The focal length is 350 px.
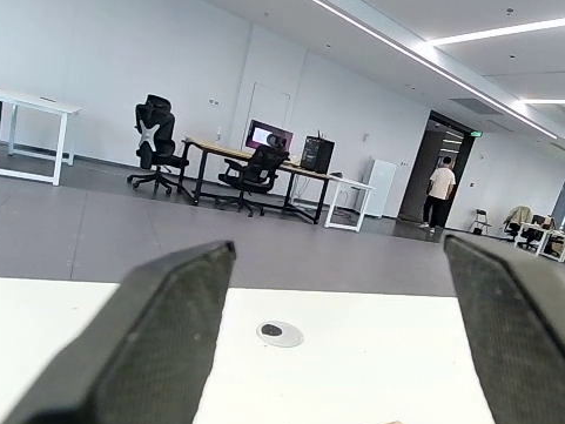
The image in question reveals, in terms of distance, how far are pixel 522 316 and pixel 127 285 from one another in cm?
7.2

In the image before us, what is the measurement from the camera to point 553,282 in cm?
5.9

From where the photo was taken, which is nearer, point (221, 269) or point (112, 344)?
point (112, 344)

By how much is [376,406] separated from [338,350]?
10.0 cm

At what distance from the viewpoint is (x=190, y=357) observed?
0.075 meters

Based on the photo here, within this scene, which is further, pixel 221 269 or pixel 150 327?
pixel 221 269

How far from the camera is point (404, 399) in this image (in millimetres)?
392

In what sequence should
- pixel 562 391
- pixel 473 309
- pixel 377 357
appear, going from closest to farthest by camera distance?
1. pixel 562 391
2. pixel 473 309
3. pixel 377 357

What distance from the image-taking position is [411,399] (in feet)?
1.297

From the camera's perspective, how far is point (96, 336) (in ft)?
0.194

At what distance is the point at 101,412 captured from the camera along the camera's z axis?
1.98 inches

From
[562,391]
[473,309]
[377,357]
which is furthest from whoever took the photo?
[377,357]

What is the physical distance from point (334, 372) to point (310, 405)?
0.233 ft

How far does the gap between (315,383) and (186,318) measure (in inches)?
14.10

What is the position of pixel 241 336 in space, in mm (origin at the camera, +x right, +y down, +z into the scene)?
(-50, 156, 442)

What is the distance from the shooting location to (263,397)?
0.345 meters

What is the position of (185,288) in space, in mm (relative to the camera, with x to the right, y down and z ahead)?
(-20, 16, 75)

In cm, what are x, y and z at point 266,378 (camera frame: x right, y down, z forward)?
(-1.7, 17.8, 37.3)

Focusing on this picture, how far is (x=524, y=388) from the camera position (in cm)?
5.7

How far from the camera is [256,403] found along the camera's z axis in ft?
1.094

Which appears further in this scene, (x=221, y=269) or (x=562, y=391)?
(x=221, y=269)

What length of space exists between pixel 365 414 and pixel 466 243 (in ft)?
1.125
